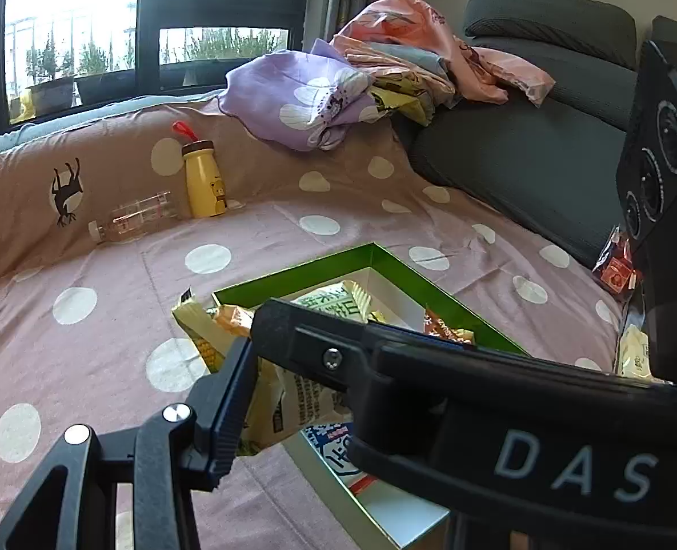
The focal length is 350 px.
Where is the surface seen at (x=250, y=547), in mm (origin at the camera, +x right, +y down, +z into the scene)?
(-61, 198, 190)

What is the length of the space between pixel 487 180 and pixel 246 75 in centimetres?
58.4

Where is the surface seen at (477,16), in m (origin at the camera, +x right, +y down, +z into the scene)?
(0.442, -0.788, 0.803)

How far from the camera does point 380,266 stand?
41.8 centimetres

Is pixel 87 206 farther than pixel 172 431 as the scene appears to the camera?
Yes

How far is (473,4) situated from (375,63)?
1.776ft

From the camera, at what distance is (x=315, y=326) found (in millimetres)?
89

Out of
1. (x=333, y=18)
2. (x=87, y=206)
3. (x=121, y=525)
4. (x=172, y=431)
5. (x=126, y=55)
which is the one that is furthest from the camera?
(x=333, y=18)

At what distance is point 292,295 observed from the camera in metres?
0.376

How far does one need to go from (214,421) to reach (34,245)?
61.4cm

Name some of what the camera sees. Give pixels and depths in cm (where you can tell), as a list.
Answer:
- clear bottle [138, 220]
- yellow bottle [206, 180]: 57.1 cm
- green box [371, 251]: 42.0 cm
- snack bag [291, 400]: 10.6 cm
- brown bolster [11, 204]

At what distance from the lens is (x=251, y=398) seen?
9.7cm

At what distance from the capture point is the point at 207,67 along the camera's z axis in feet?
3.745

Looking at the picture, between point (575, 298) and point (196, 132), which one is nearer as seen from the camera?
point (575, 298)

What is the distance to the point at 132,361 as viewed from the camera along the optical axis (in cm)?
31.7

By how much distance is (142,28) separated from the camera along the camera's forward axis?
825mm

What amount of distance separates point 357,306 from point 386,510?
7.65 inches

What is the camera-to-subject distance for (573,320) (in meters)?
0.454
